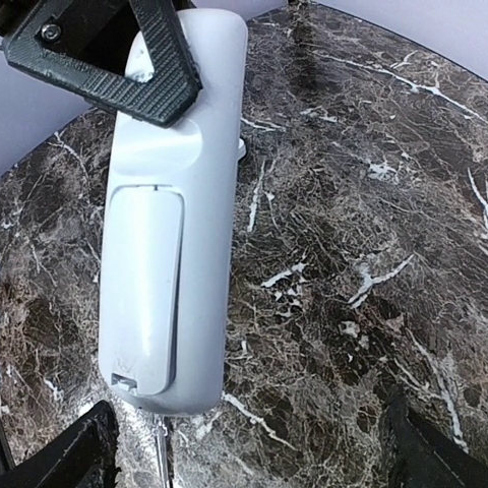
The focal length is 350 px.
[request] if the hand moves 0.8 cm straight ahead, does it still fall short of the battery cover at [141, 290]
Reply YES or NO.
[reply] YES.
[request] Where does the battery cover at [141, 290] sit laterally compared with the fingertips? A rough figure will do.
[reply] Left: 3 cm.
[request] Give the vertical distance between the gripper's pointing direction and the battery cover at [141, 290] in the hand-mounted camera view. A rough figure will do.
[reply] Up: 3 cm.
